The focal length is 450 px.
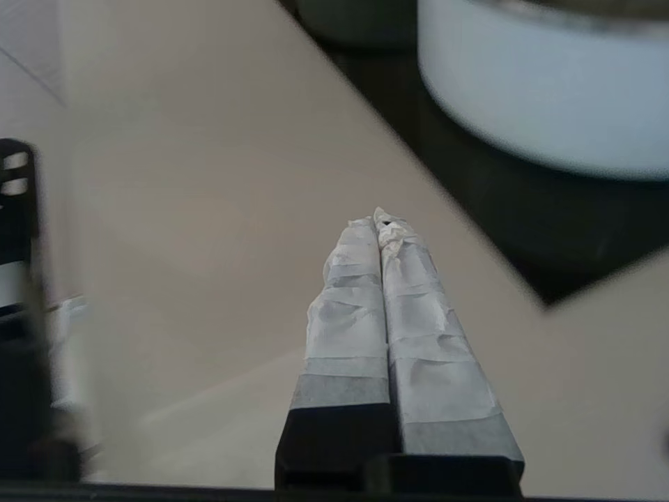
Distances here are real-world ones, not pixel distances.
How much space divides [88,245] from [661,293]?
405 millimetres

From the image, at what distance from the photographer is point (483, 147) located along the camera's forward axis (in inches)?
13.73

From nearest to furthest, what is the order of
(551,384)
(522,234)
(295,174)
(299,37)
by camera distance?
1. (551,384)
2. (522,234)
3. (295,174)
4. (299,37)

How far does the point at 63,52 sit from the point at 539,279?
0.632m

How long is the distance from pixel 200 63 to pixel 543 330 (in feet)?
1.423

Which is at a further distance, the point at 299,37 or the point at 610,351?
the point at 299,37

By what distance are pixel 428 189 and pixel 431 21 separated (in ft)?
0.429

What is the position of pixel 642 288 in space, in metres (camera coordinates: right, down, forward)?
(0.182, 0.022, 0.259)

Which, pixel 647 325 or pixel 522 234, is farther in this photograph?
pixel 522 234

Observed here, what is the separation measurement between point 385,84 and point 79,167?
0.299 metres

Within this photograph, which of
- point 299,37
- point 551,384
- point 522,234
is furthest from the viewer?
point 299,37

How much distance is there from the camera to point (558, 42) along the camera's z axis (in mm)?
260

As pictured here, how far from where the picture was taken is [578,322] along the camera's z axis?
255mm

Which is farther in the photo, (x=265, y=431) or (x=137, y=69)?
(x=137, y=69)

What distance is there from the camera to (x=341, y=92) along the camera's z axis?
414 mm

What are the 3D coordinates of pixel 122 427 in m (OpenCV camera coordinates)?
(-0.128, 0.107, 0.270)

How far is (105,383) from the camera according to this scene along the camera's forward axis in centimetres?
28.9

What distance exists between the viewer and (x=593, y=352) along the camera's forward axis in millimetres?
243

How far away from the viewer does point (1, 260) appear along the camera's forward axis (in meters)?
0.377

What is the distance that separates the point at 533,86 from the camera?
0.946ft

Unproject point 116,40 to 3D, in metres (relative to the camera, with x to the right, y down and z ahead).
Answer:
(-0.274, -0.265, 0.565)

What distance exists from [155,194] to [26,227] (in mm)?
123

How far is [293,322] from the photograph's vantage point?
0.963ft
